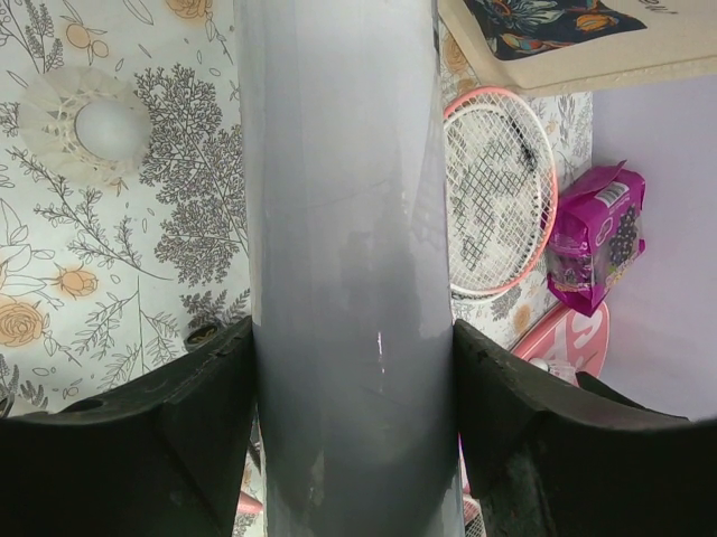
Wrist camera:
Input: Pulling the shuttlecock toward the side edge of the photo it's closest to: left or right?
Output: left
Input: Dragging a cursor across the photo from the left edge to the right edge, which would it pass first, the white tube or the shuttlecock?
Output: the shuttlecock
Input: If someone denied that the white tube is nearer the camera than the shuttlecock, would they be wrong or right?
Output: wrong
Input: A laser rangefinder at the camera fires one pulse that strikes both the white tube and the shuttlecock. Does the reflection off the white tube come back earlier?
Output: yes
